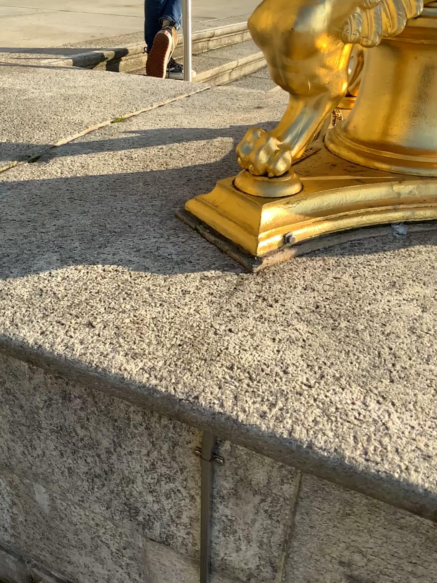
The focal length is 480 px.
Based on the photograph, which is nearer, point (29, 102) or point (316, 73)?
point (316, 73)

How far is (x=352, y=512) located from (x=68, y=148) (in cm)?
92

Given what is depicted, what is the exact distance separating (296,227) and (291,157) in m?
0.11

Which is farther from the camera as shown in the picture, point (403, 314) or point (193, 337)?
point (403, 314)

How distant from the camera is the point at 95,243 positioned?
74 centimetres

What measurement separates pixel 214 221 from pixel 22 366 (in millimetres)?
409

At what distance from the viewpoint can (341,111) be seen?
932 millimetres

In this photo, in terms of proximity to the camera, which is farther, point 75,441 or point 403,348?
point 75,441

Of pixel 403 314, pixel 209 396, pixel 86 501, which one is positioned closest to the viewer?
pixel 209 396

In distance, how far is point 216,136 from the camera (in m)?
1.19

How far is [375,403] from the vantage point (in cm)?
49

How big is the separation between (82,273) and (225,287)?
203mm

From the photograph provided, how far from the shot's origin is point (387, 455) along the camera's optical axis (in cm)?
44

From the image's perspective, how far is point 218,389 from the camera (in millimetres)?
509

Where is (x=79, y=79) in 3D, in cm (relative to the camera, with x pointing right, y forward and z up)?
(-49, 172, 73)

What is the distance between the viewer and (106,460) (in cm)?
86

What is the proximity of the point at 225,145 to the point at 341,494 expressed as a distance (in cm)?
79

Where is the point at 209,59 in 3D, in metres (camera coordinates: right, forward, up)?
(-0.06, 3.66, 1.71)

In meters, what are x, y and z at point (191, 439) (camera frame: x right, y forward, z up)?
(-0.04, 0.72, -0.23)

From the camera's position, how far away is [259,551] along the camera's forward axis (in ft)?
2.63

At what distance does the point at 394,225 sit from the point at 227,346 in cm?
41

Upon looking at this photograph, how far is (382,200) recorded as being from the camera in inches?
31.5

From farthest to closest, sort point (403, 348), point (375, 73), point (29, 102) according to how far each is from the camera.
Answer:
1. point (29, 102)
2. point (375, 73)
3. point (403, 348)
